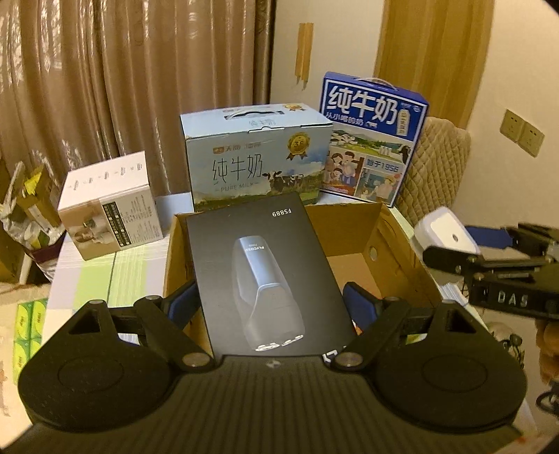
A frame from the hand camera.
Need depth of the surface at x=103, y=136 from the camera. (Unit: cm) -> around 107.7 cm
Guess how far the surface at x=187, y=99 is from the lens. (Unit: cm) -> around 117.9 cm
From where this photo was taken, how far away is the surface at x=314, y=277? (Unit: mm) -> around 138 mm
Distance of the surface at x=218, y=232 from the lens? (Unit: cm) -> around 15.1 cm
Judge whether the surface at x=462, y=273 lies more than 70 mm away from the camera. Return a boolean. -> true
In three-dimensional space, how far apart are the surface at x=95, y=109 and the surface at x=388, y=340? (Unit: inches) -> around 55.9 in
